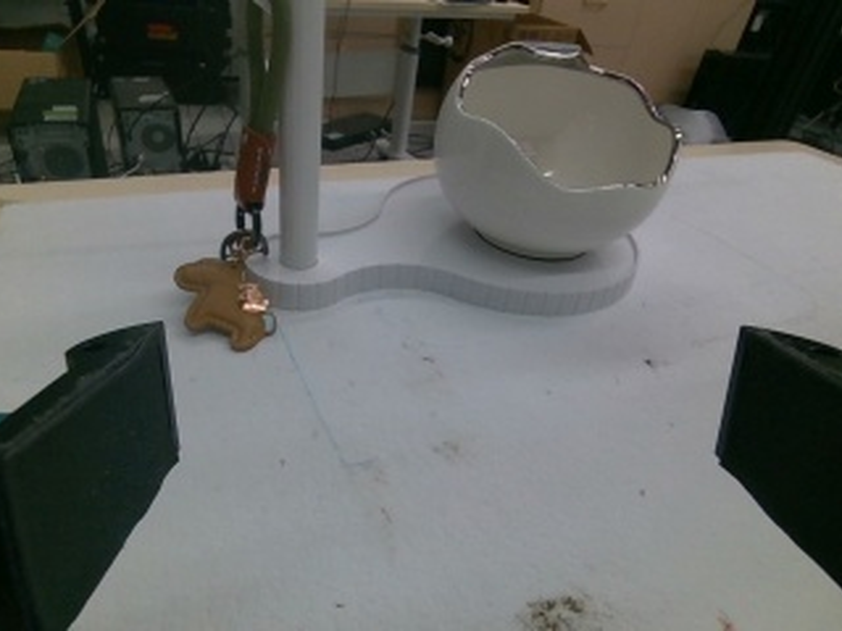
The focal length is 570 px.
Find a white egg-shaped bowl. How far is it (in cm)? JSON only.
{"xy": [559, 140], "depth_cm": 37.9}
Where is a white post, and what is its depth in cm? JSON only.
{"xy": [301, 109], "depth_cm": 25.6}
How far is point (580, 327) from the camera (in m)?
0.31
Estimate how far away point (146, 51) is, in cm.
237.3
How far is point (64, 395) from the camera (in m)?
0.07
